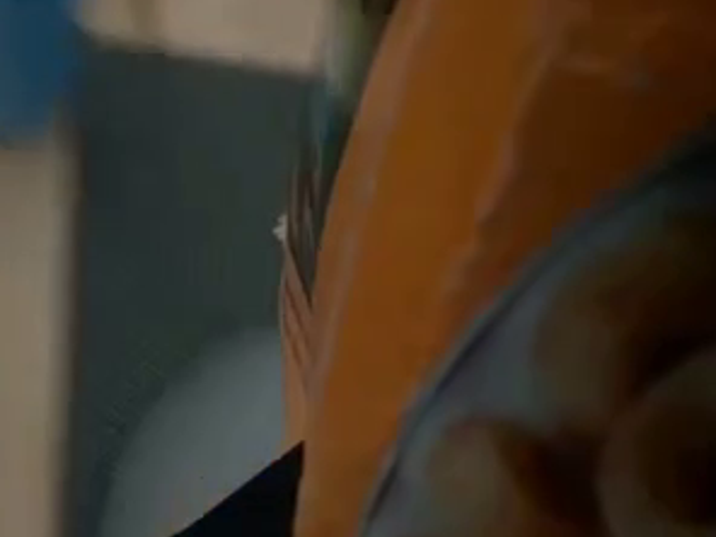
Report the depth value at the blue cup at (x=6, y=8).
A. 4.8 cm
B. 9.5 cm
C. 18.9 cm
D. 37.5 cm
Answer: D.
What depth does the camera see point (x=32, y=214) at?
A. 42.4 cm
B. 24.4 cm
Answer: A.
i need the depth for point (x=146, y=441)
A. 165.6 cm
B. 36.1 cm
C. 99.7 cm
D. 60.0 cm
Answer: B.
